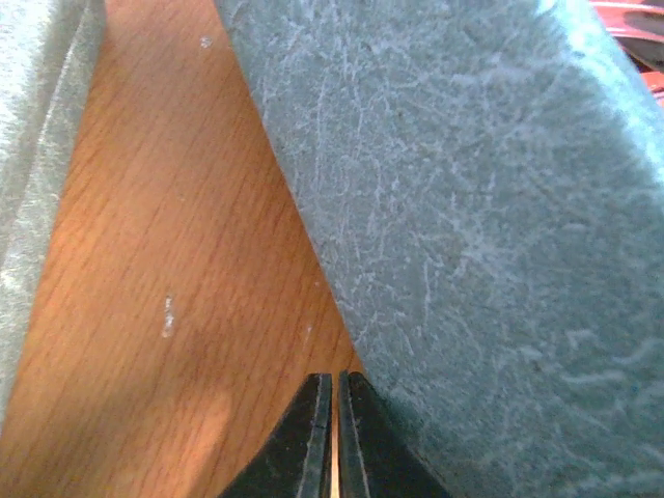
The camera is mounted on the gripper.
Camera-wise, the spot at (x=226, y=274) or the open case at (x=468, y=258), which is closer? The open case at (x=468, y=258)
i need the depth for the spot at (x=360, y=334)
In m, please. 0.089 m
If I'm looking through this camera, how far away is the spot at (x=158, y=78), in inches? 4.8 in
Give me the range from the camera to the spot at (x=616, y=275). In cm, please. 4.7 cm
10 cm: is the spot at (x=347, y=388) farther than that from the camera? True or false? False
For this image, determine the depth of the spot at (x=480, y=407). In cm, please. 6.6 cm
